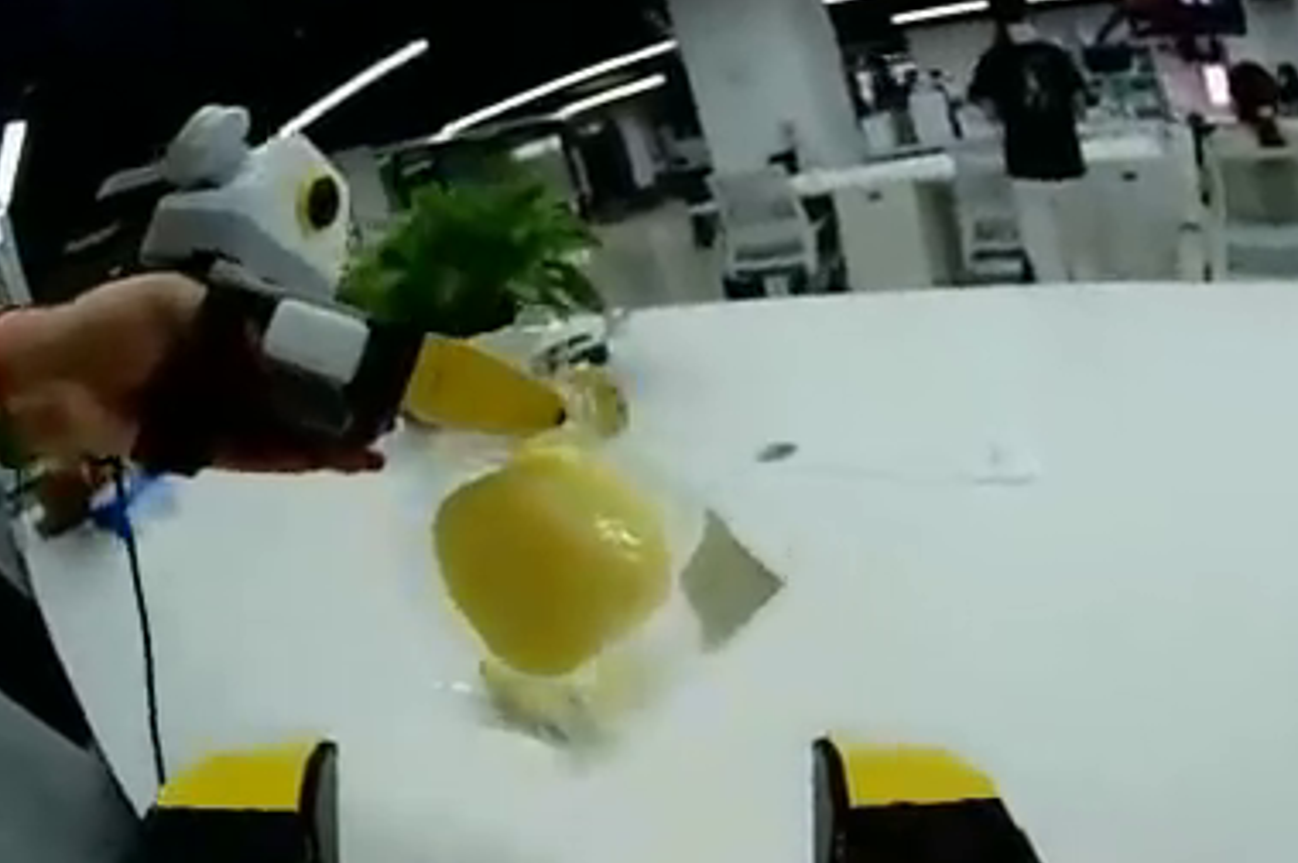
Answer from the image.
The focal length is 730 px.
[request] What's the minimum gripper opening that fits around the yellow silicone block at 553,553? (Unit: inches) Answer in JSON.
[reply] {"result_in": 2.9}
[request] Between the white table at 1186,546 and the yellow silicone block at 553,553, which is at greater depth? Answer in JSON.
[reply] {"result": "white table"}
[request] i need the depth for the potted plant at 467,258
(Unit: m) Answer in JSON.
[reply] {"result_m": 0.877}
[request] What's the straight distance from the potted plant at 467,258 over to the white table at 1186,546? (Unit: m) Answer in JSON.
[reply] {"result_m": 0.808}
